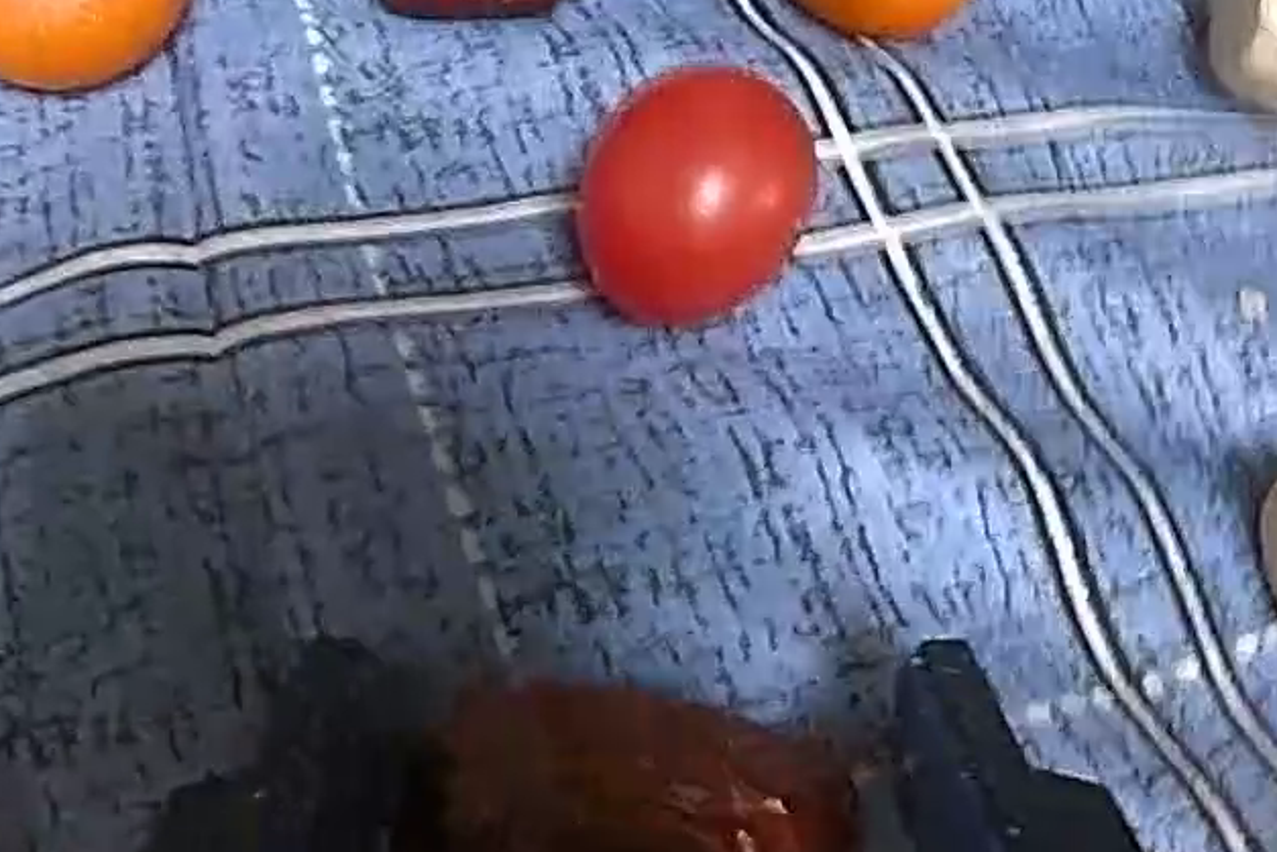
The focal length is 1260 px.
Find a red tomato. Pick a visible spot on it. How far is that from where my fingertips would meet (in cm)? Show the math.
Where the fingertips would meet: pixel (640, 671), depth ≈ 13.1 cm
Red tomato: pixel (701, 172), depth ≈ 14.4 cm
Ahead = object depth − fingertip depth = 14.4 − 13.1 = 1.3 cm
Right of the fingertips ≈ 0.7 cm
Down from the fingertips ≈ -5.5 cm
Straight-line distance = √(ahead² + right² + down²) = √(1.3² + 0.7² + (-5.5)²) = 5.7 cm
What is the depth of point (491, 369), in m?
0.149
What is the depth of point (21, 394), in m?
0.136
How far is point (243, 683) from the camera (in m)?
0.122
